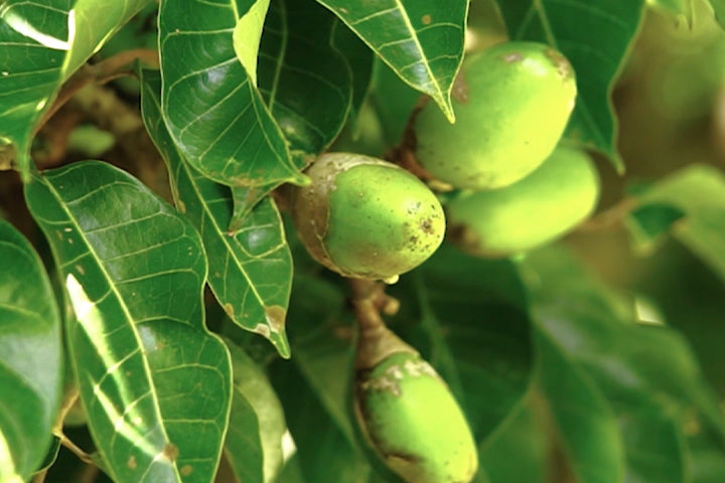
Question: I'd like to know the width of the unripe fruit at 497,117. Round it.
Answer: approx. 2 centimeters

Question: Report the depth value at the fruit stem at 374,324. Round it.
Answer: approx. 28 centimeters

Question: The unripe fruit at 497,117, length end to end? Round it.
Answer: approx. 3 centimeters

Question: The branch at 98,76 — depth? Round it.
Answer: approx. 27 centimeters

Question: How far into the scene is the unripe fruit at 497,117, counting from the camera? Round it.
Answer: approx. 26 centimeters

